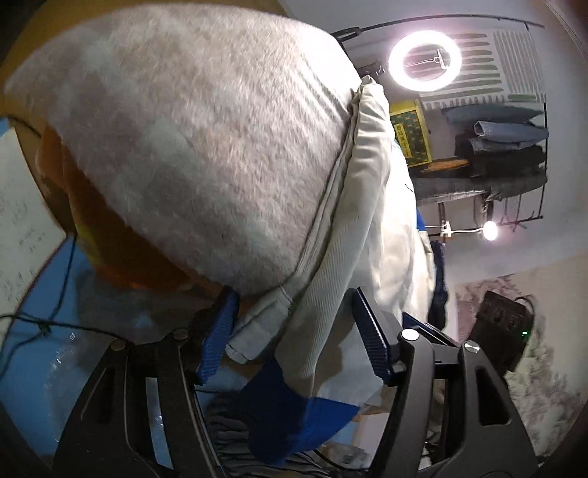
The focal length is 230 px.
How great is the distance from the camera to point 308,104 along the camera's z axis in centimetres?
15.5

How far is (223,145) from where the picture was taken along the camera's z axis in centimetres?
8.5

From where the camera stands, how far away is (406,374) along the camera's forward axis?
5.4 centimetres

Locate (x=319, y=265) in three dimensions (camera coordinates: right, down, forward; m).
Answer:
(0.013, 0.017, 0.113)

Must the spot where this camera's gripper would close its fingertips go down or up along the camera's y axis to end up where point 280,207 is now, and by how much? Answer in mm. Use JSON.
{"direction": "up", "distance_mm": 45}

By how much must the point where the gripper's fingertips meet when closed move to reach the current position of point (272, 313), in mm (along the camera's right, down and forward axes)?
(-10, 3, -33)

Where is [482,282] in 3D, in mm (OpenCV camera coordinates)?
(1471, 409, 1286)

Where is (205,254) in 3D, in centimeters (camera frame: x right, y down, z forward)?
(-3.6, 1.0, 8.7)

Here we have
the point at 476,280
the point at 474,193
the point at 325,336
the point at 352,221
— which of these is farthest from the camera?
the point at 476,280

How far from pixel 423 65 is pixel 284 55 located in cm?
72.7

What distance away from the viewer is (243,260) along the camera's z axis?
0.093m

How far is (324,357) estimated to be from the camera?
111 mm

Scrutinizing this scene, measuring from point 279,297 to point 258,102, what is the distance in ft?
0.325

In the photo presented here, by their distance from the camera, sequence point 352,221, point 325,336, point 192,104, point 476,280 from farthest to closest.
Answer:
point 476,280 → point 352,221 → point 325,336 → point 192,104

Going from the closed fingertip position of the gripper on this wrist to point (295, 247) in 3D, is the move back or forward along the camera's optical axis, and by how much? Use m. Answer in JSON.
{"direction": "back", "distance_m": 0.022}

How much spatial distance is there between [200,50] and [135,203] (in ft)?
0.253

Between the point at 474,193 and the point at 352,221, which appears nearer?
the point at 352,221

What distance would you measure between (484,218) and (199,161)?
162.4cm

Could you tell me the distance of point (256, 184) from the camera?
0.314 feet

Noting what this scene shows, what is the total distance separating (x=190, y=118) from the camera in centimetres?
7.3

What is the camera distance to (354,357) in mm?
120

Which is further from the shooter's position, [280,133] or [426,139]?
[426,139]

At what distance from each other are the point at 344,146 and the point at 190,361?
0.184 metres

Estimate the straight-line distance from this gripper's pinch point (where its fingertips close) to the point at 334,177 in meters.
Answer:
0.079

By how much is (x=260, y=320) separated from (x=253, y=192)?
57 mm

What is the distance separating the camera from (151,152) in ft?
0.209
